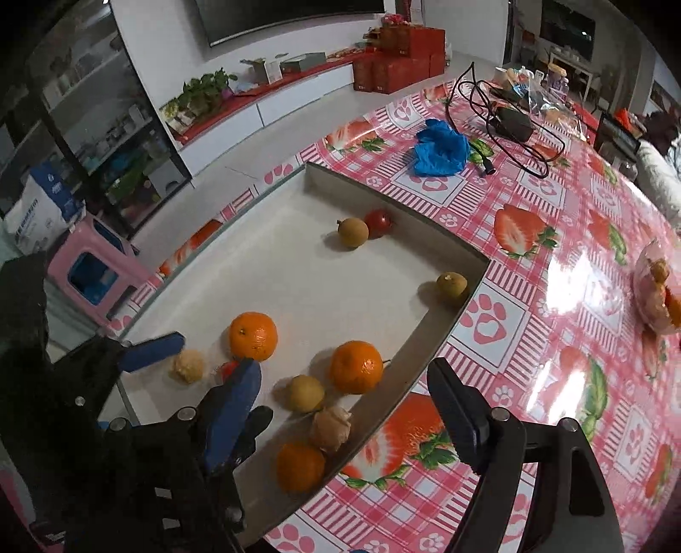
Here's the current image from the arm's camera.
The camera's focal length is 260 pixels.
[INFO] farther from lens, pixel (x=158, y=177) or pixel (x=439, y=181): pixel (x=158, y=177)
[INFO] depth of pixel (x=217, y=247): 9.1 inches
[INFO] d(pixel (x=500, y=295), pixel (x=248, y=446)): 8.7 inches
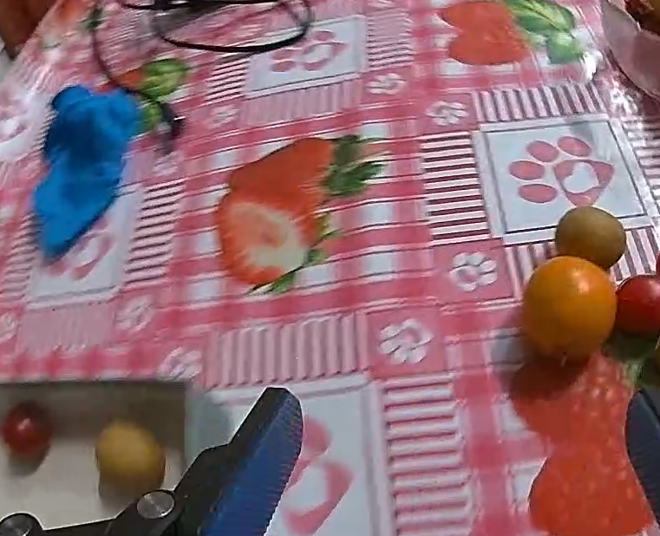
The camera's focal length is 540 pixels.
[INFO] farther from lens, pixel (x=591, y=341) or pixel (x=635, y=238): pixel (x=635, y=238)
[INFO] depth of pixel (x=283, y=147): 10.7 inches
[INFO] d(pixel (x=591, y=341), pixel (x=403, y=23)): 9.3 inches
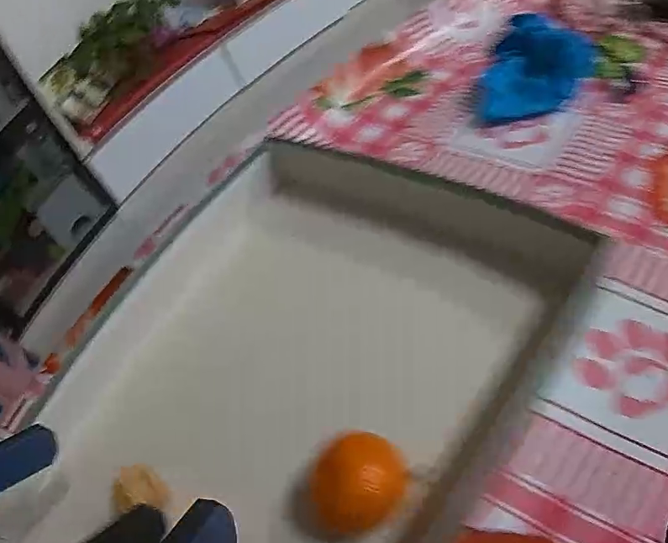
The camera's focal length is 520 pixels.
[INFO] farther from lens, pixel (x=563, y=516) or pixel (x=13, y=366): pixel (x=13, y=366)
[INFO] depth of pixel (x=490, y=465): 5.6 inches
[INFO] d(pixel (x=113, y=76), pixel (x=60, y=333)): 31.4 inches
